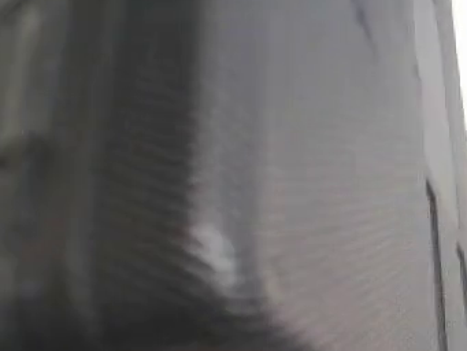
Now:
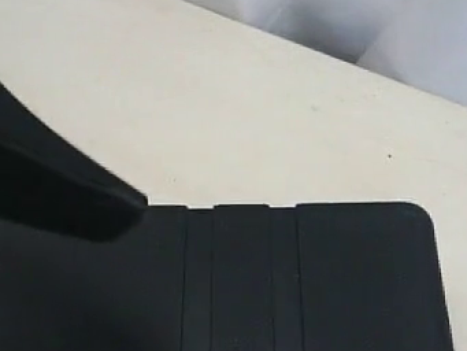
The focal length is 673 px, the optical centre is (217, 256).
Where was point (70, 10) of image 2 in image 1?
out of view
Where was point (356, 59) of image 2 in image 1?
out of view
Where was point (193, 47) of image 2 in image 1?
out of view
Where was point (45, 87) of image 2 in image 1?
out of view
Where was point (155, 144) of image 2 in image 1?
out of view
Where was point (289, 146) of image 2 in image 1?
out of view
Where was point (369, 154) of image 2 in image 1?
out of view
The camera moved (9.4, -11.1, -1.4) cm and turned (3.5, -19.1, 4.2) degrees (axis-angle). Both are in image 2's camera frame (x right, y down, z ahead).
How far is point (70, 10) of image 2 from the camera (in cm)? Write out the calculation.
In image 1: out of view, so can't triangulate
Depth by eye ≈ 48.0 cm
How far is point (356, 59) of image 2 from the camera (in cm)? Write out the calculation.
In image 1: out of view, so can't triangulate
Depth by eye ≈ 45.3 cm
